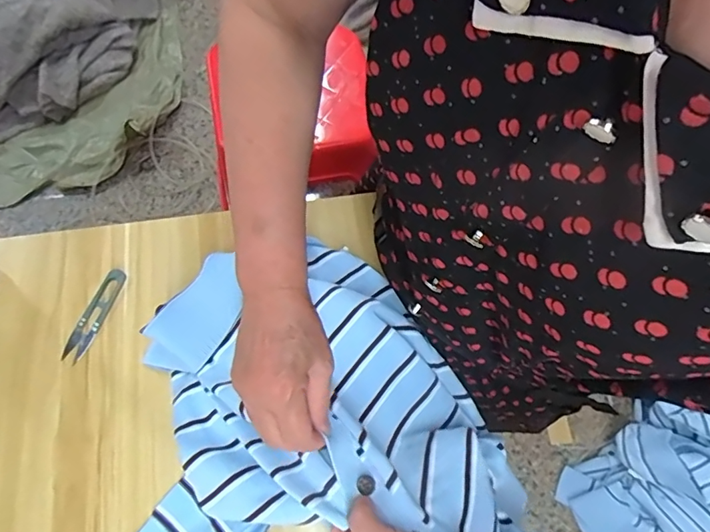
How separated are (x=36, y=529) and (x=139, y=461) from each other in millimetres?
99

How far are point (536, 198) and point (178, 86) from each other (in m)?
1.52

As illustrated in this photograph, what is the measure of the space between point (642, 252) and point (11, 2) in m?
1.73

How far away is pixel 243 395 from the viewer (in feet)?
1.09

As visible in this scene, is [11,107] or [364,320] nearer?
[364,320]

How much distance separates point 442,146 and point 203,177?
1307 mm

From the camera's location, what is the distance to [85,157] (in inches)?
55.84

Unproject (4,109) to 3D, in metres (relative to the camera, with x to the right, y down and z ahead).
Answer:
(-1.004, -0.448, 1.418)

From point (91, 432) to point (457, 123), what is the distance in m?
0.45

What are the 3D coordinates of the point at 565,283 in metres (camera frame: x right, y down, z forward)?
(0.091, 0.007, 0.214)

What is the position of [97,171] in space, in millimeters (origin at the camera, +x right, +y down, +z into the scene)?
(-732, -268, 1406)

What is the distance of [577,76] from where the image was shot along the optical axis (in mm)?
171

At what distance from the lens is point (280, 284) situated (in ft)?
1.12

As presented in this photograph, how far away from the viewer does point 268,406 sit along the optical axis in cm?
32.4

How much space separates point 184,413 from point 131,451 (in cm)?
7.5

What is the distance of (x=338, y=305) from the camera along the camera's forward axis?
461mm

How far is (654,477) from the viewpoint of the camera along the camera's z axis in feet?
3.40

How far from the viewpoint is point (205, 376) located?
44.4cm

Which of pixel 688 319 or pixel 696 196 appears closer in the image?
pixel 696 196

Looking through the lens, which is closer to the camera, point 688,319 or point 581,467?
point 688,319

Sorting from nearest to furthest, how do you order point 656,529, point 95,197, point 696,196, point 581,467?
point 696,196 → point 656,529 → point 581,467 → point 95,197

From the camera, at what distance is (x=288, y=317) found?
33.9 centimetres

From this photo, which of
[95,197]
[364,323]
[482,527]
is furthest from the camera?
[95,197]
